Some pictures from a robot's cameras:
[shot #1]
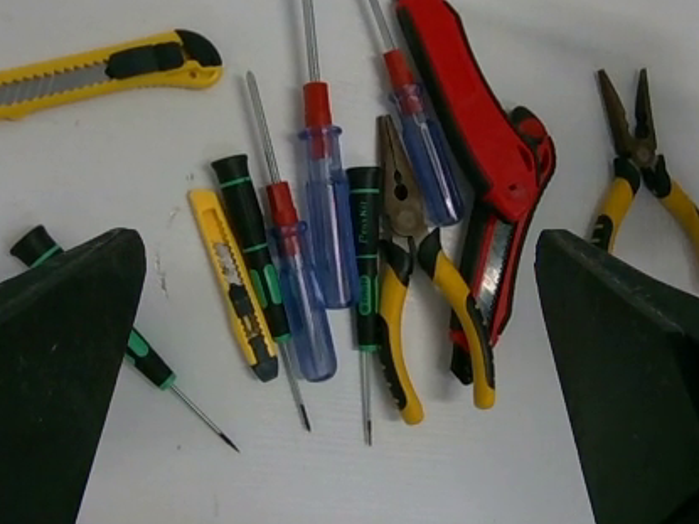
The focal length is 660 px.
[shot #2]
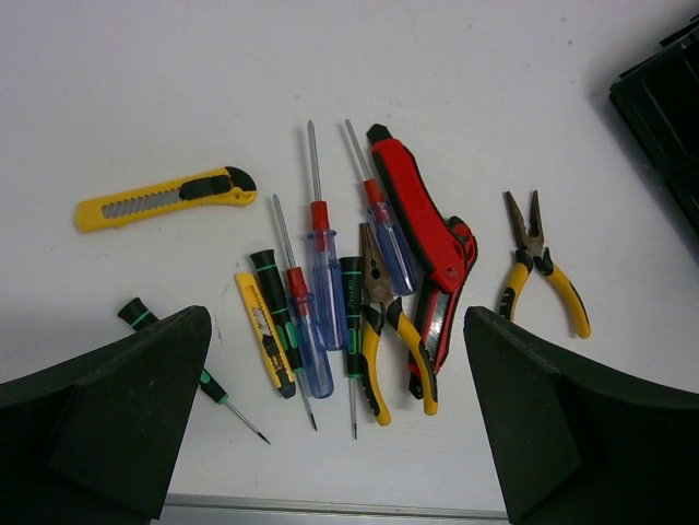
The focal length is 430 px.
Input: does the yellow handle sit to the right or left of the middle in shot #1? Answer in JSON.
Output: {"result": "right"}
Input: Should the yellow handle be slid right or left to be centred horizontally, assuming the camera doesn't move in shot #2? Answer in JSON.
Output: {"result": "left"}
